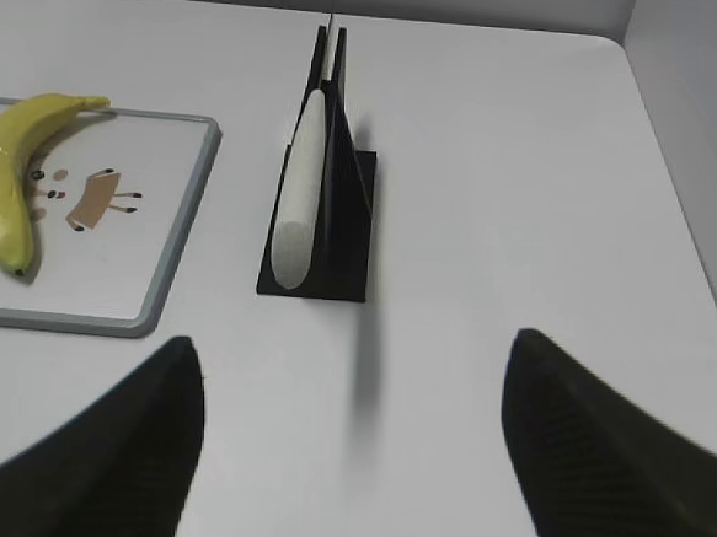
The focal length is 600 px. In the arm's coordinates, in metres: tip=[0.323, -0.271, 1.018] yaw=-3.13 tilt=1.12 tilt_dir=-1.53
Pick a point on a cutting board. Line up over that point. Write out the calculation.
Cutting board: at (113, 186)
Going straight down, the gripper lands: below the image
Error right in the image ≈ -0.197 m
Error up in the image ≈ 0.295 m
Image right, in the arm's axes = (cos(yaw), sin(yaw)) = (cos(-3.13), sin(-3.13)) = (-1.000, -0.012)
Image up, in the arm's axes = (-sin(yaw), cos(yaw)) = (0.012, -1.000)
Move = error right × image right + error up × image up = -0.197 × (-1.000, -0.012) + 0.295 × (0.012, -1.000) = (0.201, -0.293) m
Goal = tip + move = (0.323, -0.271) + (0.201, -0.293) = (0.524, -0.564) m
Distance to move = √(0.201² + (-0.293)²) = 0.355 m
Lined up to begin with (within 0.02 m)? 0.355 ≥ 0.02, so no
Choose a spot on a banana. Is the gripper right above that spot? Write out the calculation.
Banana: at (7, 143)
Going straight down, the gripper lands: below the image
Error right in the image ≈ -0.263 m
Error up in the image ≈ 0.304 m
Image right, in the arm's axes = (cos(yaw), sin(yaw)) = (cos(-3.13), sin(-3.13)) = (-1.000, -0.012)
Image up, in the arm's axes = (-sin(yaw), cos(yaw)) = (0.012, -1.000)
Move = error right × image right + error up × image up = -0.263 × (-1.000, -0.012) + 0.304 × (0.012, -1.000) = (0.267, -0.301) m
Goal = tip + move = (0.323, -0.271) + (0.267, -0.301) = (0.590, -0.572) m
Distance to move = √(0.267² + (-0.301)²) = 0.402 m
Lined up (within 0.02 m)? 0.402 ≥ 0.02, so no
